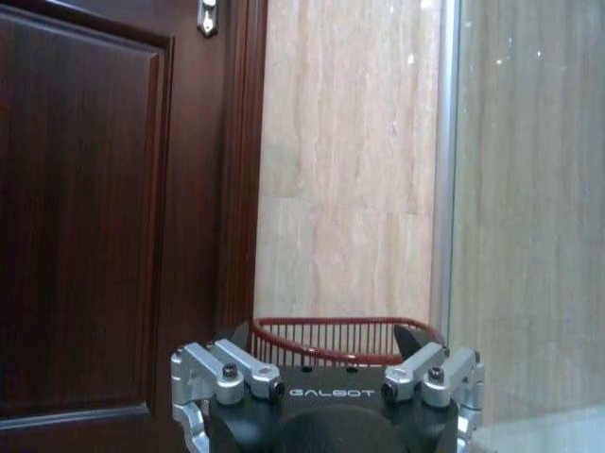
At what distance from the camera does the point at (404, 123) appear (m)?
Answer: 0.780 m
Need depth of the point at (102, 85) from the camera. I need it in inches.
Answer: 24.6 in
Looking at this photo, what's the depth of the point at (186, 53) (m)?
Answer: 0.682 m
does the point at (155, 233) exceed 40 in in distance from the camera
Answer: nope
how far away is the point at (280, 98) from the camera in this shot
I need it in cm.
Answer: 66.4 cm
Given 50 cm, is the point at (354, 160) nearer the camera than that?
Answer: nope
